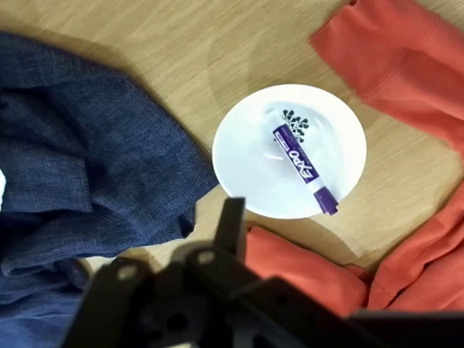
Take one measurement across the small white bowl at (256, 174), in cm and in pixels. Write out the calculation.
Real span ≈ 14.9 cm
Edge pixels: (212, 151), (366, 151)
Apparent span = 366 − 212 = 154 px
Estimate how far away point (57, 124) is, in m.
0.444
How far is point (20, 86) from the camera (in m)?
0.412
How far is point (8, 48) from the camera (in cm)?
39.8
